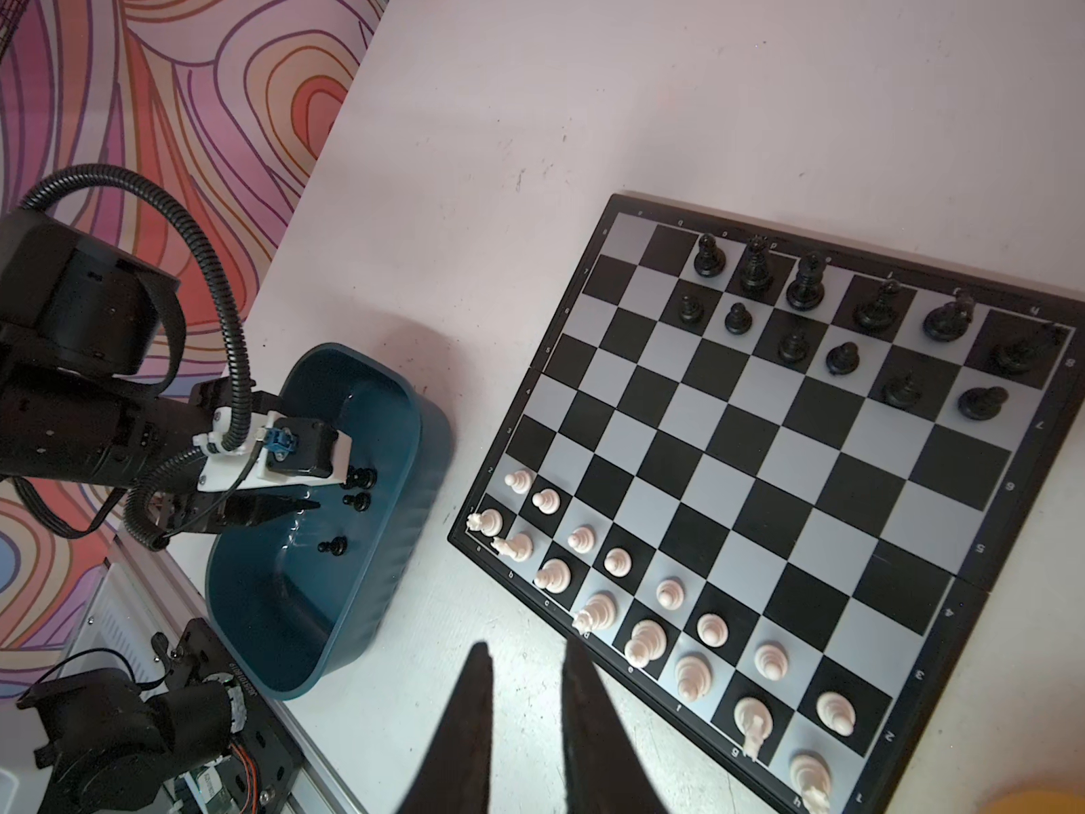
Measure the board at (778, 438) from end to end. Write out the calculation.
Physical size ~ 28.4 cm
Endpoints: (649, 706), (868, 252)
Apparent size = sqrt((868 - 649)**2 + (706 - 252)**2) = 504 px
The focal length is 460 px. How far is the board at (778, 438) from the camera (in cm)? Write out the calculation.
Depth = focal length * physical size / apparent size = 460 * 28.4 / 504 = 25.9 cm
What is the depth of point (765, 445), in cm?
27.2
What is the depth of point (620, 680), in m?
0.280
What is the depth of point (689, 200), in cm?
34.4
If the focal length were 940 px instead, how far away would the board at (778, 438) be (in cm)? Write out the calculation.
Depth = focal length * physical size / apparent size = 940 * 28.4 / 504 = 53.0 cm
